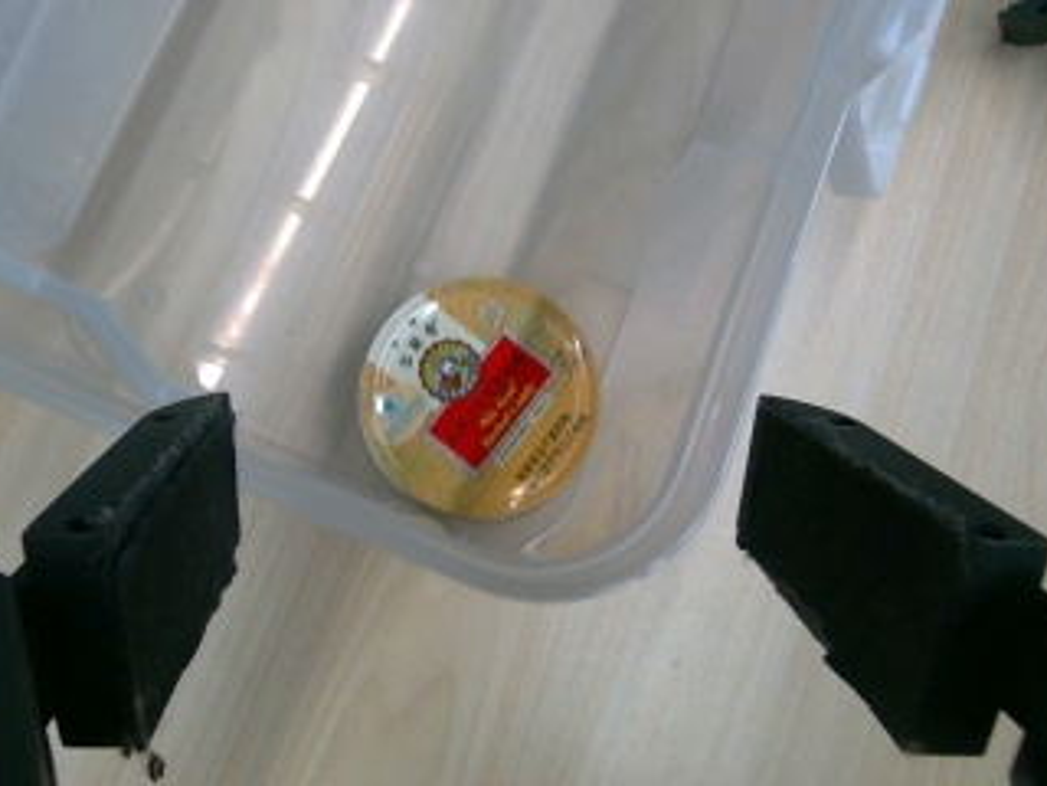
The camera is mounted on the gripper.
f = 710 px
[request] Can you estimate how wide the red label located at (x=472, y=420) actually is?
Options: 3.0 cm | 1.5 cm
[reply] 1.5 cm
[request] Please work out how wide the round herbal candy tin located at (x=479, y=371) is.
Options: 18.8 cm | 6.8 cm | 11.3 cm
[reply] 6.8 cm
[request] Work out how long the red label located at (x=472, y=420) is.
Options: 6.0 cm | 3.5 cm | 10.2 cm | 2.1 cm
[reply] 3.5 cm
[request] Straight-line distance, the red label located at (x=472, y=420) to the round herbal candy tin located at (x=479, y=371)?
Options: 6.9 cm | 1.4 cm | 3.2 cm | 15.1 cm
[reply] 1.4 cm
